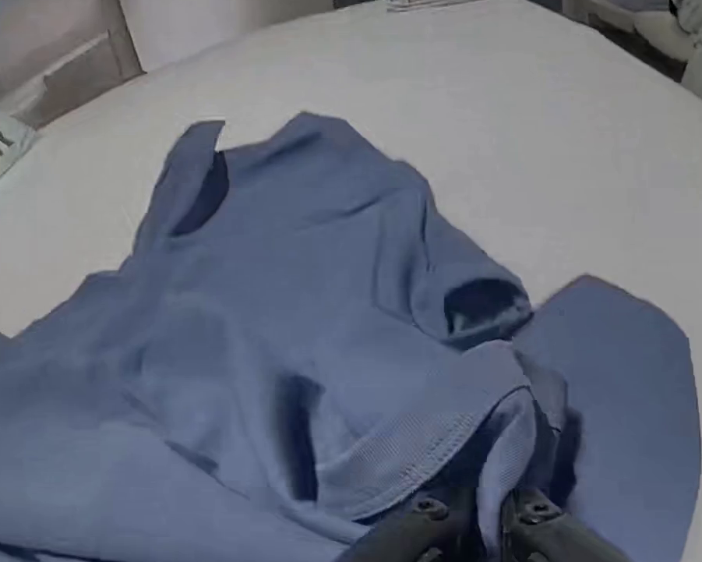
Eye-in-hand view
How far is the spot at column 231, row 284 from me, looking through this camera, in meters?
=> Approx. 0.26 m
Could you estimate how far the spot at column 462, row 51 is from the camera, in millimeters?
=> Approx. 532 mm
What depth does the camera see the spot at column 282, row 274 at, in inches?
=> Approx. 10 in
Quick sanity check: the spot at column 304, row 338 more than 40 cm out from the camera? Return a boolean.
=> False
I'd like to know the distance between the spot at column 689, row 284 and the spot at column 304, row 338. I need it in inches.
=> Approx. 8 in
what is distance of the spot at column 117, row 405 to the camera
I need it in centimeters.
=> Approx. 22 cm
